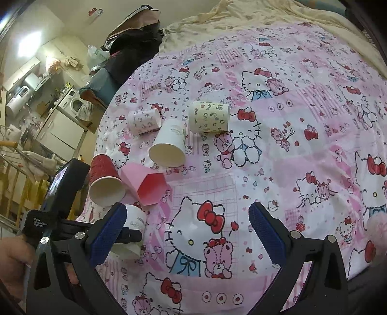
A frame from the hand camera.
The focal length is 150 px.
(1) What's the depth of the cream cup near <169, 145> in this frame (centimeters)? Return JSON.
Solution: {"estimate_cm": 25.5}
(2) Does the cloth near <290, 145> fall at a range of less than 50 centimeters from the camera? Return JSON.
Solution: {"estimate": true}
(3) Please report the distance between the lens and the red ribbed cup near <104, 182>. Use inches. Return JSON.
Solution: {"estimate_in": 10.9}
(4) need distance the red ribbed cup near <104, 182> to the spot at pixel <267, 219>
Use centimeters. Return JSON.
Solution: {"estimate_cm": 30.0}
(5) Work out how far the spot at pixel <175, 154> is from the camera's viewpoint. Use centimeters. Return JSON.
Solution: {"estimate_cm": 27.2}
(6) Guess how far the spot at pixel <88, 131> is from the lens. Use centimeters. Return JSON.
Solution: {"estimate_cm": 231.3}
